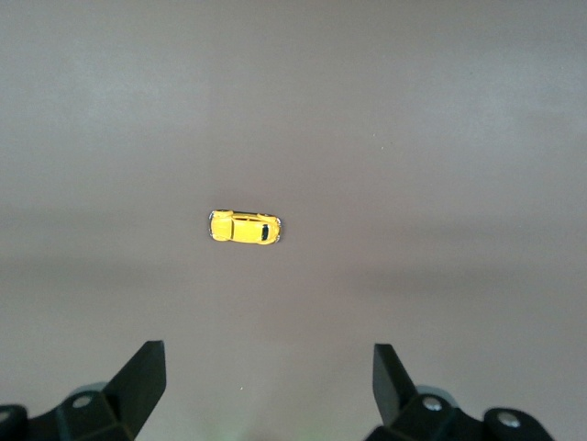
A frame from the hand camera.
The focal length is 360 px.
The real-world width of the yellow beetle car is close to 0.045 metres.
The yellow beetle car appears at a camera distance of 0.532 metres.
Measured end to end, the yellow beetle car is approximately 0.109 metres.
